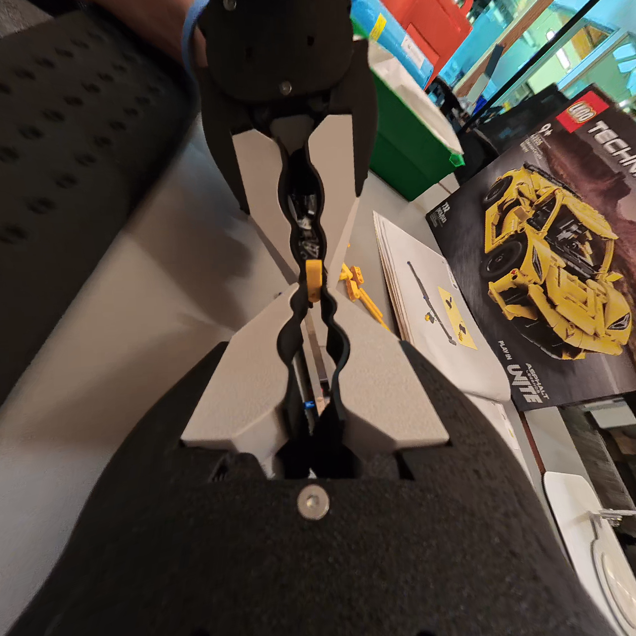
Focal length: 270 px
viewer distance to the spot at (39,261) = 0.121 metres.
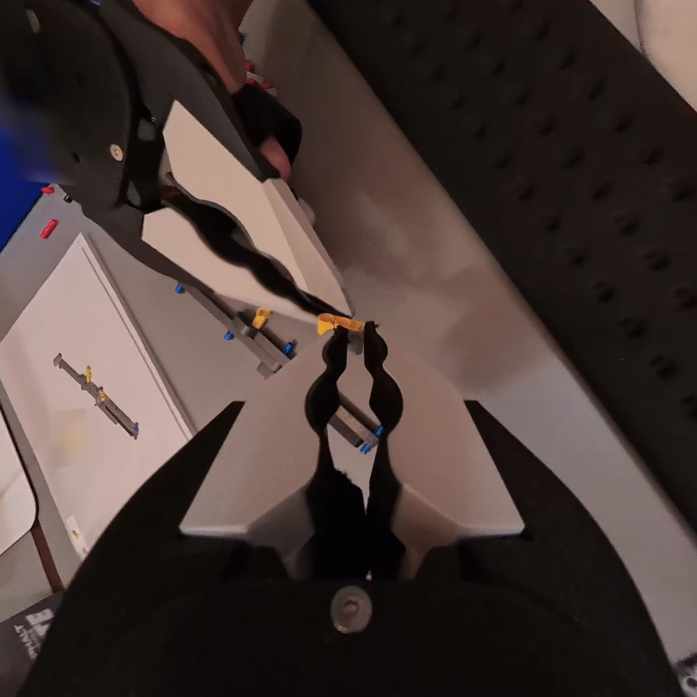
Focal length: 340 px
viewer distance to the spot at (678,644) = 0.158 metres.
